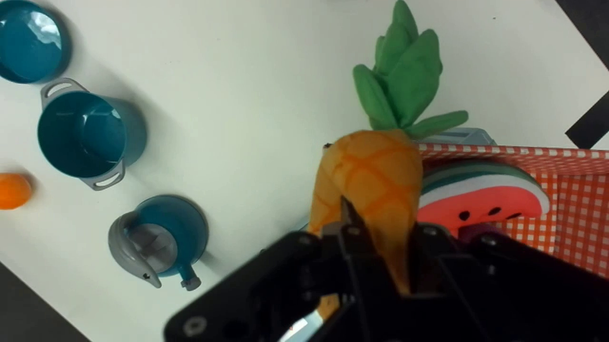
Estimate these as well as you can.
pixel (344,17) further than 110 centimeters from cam nope
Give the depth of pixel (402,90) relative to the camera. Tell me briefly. Around 18.6 centimeters.
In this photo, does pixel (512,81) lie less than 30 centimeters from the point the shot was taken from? nope
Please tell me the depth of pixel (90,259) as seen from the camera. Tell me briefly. It's 55.7 centimeters away.
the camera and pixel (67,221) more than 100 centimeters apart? nope
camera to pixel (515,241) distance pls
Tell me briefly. Around 12.0 centimeters.
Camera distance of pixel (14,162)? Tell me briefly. Roughly 53.3 centimeters.
